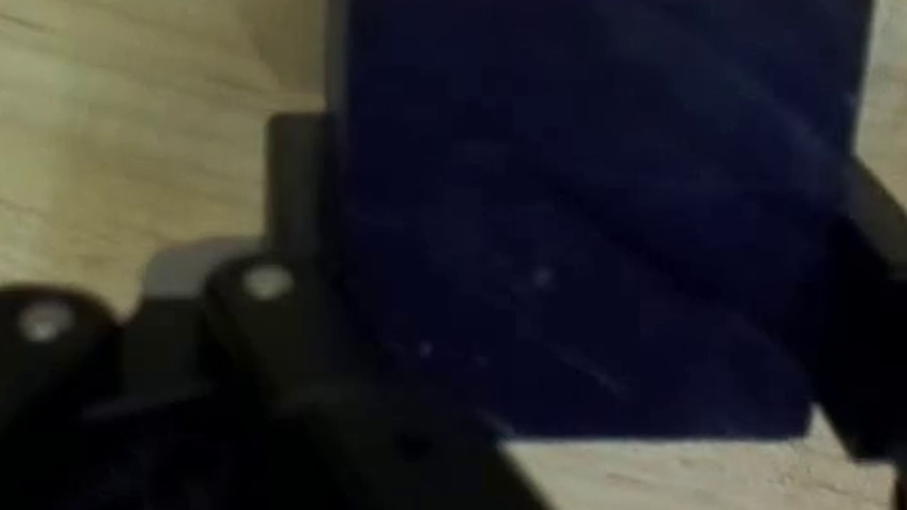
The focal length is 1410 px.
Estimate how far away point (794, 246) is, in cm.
14.0
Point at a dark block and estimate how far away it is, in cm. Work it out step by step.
Pixel: (599, 33)
Edges: (336, 155), (852, 155)
Size in pixels = 852 − 336 = 516 px
True size ≈ 5.1 cm
Distance from the camera = focal length × true size ÷ size in pixels = 1410 × 5.1 ÷ 516 = 13.9 cm
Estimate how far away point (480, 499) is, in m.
0.089
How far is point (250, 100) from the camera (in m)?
0.212
